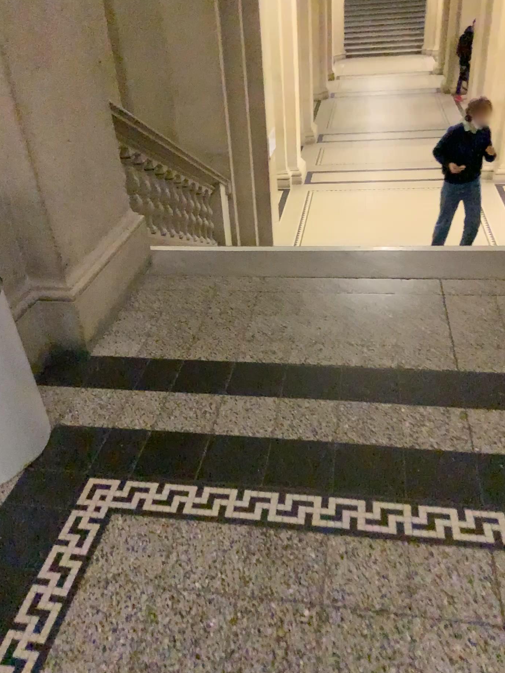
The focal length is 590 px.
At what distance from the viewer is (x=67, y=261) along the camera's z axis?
2232mm

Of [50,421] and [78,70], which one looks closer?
[50,421]

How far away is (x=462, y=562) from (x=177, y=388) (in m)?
1.08

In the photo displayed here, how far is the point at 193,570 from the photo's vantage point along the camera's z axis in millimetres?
1473

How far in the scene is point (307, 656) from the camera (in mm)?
1279

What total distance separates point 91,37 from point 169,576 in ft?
6.89

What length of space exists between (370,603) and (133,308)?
1668 mm

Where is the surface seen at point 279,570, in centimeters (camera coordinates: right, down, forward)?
(7, 58, 145)

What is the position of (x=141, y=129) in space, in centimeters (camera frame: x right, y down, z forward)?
(-72, -134, 378)

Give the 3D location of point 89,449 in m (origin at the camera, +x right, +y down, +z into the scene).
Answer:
(-0.52, 0.36, 1.88)

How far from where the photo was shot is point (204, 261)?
9.84 feet

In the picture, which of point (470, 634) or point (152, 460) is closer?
point (470, 634)

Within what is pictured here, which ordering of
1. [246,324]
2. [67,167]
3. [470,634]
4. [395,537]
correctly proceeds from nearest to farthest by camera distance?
1. [470,634]
2. [395,537]
3. [67,167]
4. [246,324]

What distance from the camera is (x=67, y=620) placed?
139 cm

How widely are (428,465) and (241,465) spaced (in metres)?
0.55

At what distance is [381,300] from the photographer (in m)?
2.53

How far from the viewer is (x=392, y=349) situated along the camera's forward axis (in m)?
2.20

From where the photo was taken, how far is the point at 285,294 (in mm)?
2630

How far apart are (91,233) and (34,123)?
54 cm

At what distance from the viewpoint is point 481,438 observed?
179cm

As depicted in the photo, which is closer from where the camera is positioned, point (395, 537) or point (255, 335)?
point (395, 537)

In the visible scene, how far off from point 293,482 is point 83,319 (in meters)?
1.15

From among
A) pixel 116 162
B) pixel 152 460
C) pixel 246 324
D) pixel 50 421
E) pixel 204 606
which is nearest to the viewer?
pixel 204 606
